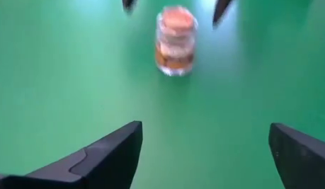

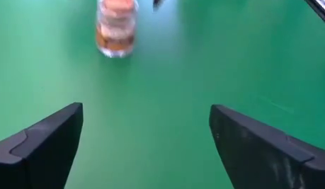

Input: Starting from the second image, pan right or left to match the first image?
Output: left
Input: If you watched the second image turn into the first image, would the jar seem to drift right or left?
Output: right
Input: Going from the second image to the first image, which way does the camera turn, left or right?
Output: left
